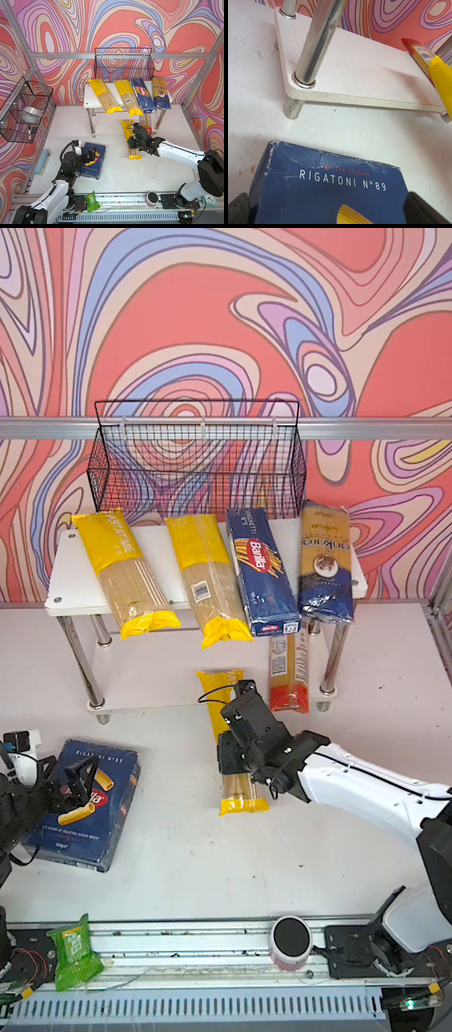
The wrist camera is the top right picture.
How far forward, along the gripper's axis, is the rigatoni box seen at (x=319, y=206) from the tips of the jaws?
12 millimetres
